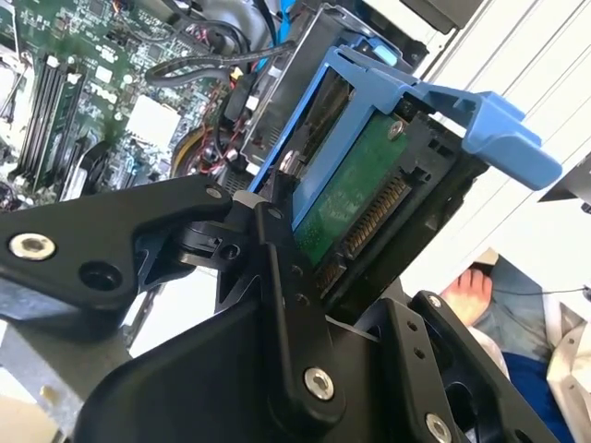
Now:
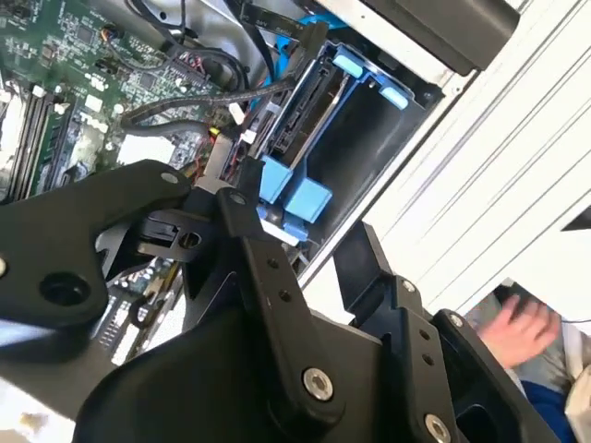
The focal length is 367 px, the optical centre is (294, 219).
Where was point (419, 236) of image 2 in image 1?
hidden
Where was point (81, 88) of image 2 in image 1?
[92, 59]
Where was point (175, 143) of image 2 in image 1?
[181, 113]
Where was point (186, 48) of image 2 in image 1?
[192, 20]
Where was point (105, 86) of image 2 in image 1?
[115, 57]
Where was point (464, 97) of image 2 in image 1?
[445, 54]
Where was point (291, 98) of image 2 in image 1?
[292, 60]
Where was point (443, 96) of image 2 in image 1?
[427, 53]
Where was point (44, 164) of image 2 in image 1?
[57, 133]
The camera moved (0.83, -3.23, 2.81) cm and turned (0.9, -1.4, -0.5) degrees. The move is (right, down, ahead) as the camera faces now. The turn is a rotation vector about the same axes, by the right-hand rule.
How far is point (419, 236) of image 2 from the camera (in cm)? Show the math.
Match in image 1: hidden, so can't triangulate
Depth by eye: about 43.0 cm
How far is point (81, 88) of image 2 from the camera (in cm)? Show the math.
Match in image 1: (92, 59)
Lens distortion: small
With the camera's turn undone = (92, 59) rotated by (-0.9, 1.4, 0.5) degrees = (106, 66)
Parallax in x = 106 - 81 = 25 px
Pixels from centre = 106 - 294 = -188 px
Depth = (focal length * move right - pixels from centre * move ahead) / parallax = (367 * 0.83 - (-188) * 2.81) / 25 = (304.61 - (-528.28)) / 25 = 832.89 / 25 = 33.3 cm
